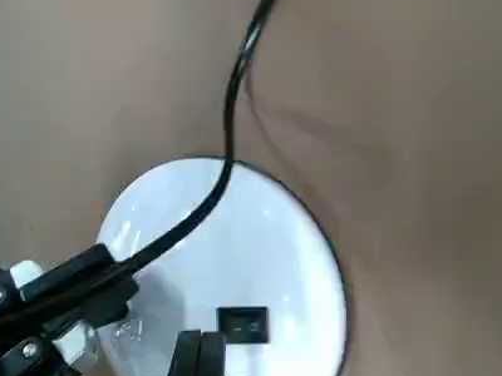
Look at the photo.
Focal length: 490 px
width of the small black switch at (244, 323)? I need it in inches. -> 0.6 inches
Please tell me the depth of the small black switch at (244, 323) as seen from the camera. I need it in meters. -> 0.211 meters
